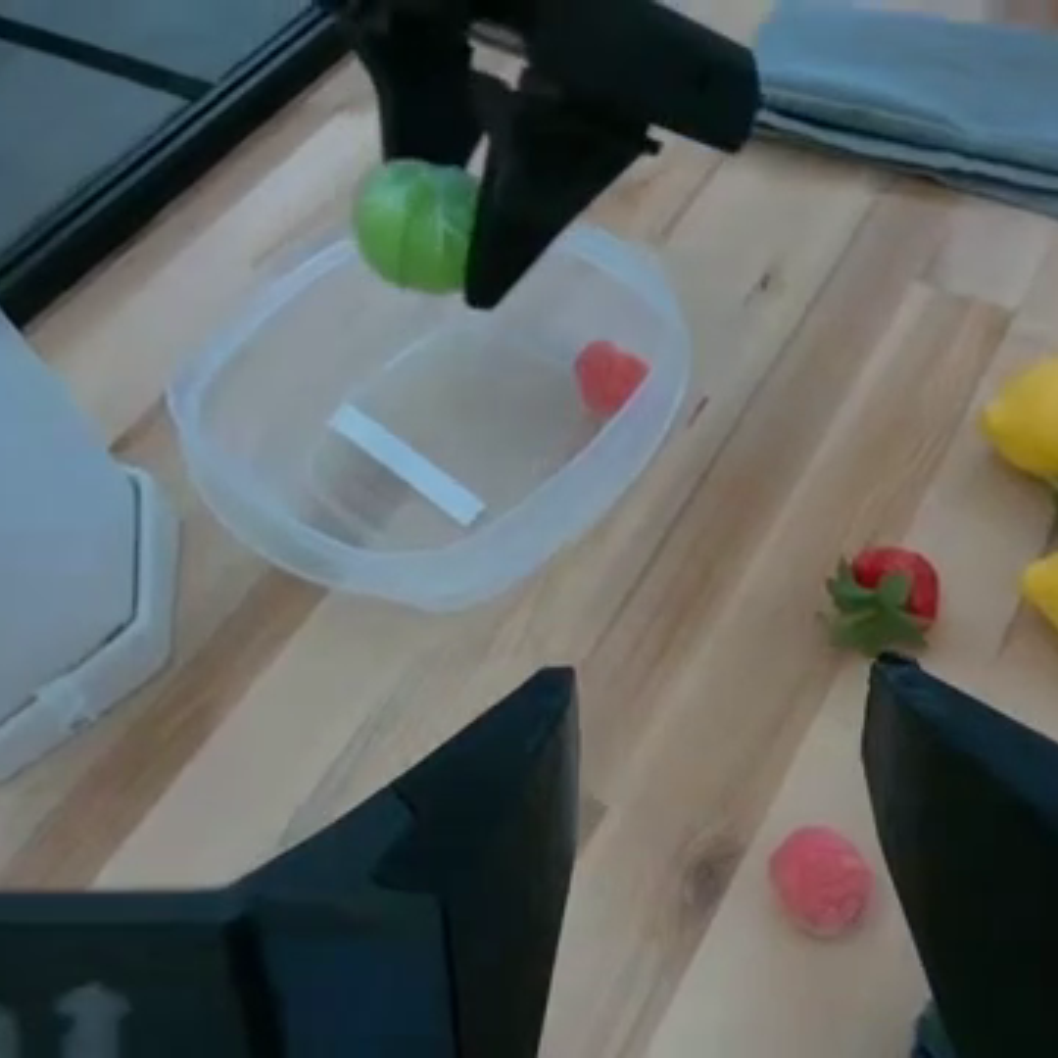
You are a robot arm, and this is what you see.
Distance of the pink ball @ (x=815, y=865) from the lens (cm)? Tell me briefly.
The depth of the pink ball @ (x=815, y=865) is 26.5 cm.
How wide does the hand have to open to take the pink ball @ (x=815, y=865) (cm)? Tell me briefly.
The real-world width of the pink ball @ (x=815, y=865) is close to 2.9 cm.
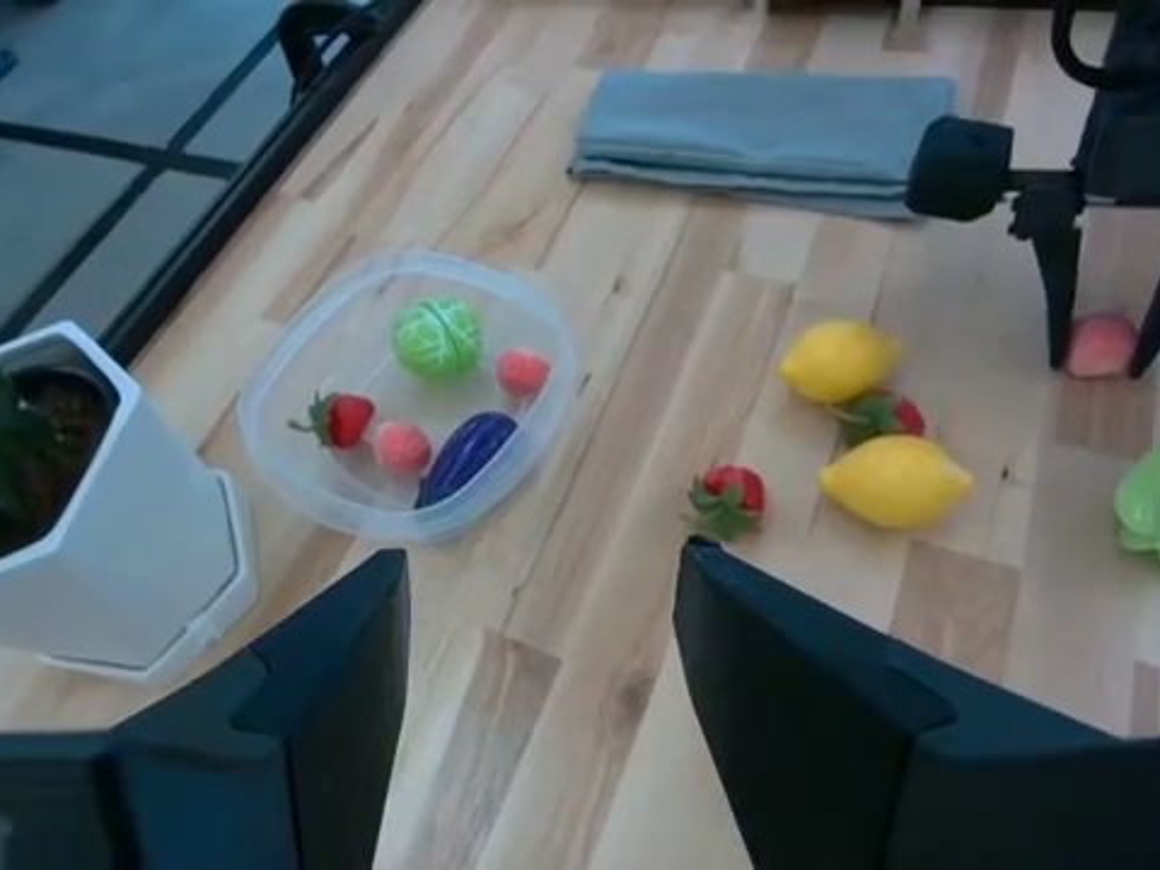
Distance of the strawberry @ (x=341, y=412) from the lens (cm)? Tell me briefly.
The depth of the strawberry @ (x=341, y=412) is 44.1 cm.
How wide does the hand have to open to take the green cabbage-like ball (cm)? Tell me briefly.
The real-world width of the green cabbage-like ball is close to 4.9 cm.
